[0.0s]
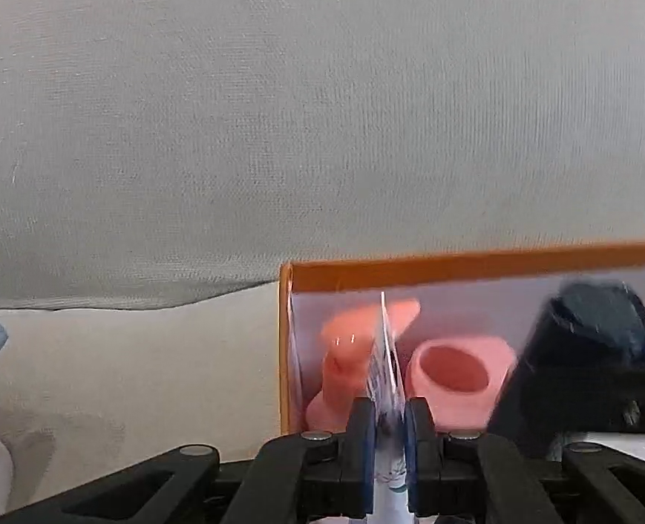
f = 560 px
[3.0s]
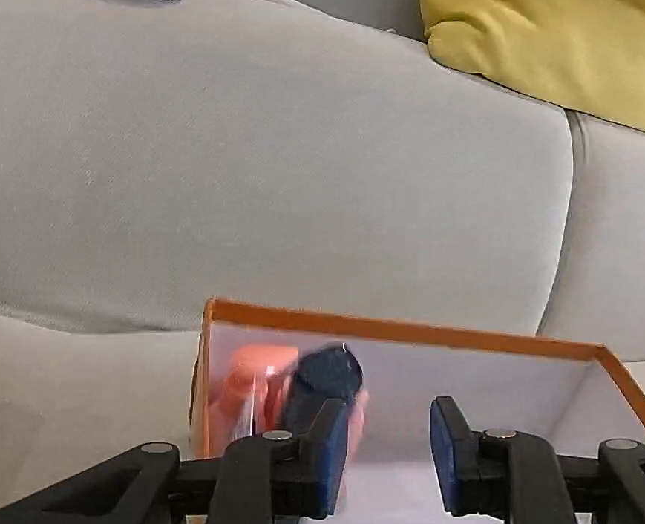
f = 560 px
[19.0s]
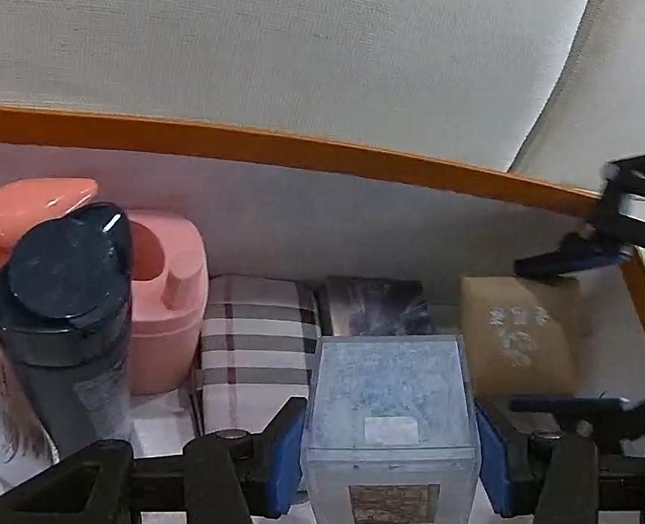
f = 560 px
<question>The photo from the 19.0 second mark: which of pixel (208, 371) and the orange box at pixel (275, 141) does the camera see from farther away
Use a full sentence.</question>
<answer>Of pixel (208, 371) and the orange box at pixel (275, 141), the one sitting further away is pixel (208, 371).</answer>
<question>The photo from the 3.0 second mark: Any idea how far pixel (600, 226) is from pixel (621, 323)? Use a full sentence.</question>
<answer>The distance of pixel (600, 226) from pixel (621, 323) is about 5.8 inches.</answer>
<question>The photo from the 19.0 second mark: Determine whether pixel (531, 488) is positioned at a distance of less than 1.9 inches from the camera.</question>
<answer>No</answer>
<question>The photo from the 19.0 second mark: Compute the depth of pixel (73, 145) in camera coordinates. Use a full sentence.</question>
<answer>Along the camera's viewing axis, pixel (73, 145) is 6.6 inches out.</answer>
